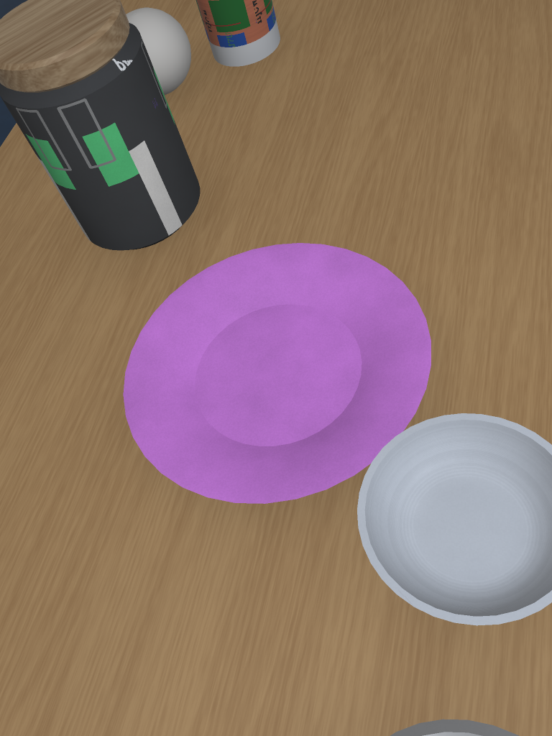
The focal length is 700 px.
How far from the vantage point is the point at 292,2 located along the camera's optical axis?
1.759 ft

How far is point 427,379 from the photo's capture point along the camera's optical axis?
11.88 inches

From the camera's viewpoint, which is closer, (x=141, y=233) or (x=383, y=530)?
(x=383, y=530)

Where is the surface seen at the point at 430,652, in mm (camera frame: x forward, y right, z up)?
(254, 56, -104)

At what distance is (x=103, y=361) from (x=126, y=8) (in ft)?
1.228

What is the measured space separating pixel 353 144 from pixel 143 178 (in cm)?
13.4

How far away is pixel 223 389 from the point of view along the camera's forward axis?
1.104ft

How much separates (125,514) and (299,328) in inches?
4.78

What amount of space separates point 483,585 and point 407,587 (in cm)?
3.0

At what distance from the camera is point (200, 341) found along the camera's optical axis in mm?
354

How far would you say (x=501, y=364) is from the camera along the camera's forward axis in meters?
0.315

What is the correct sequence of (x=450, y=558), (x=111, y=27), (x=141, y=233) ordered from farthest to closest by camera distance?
1. (x=141, y=233)
2. (x=111, y=27)
3. (x=450, y=558)

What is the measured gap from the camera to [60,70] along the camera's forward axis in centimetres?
31.8

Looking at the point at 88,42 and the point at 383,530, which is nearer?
the point at 383,530

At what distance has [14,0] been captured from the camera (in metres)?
2.571

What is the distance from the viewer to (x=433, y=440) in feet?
0.938

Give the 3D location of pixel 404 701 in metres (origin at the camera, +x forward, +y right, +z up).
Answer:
(0.247, 0.045, -0.118)
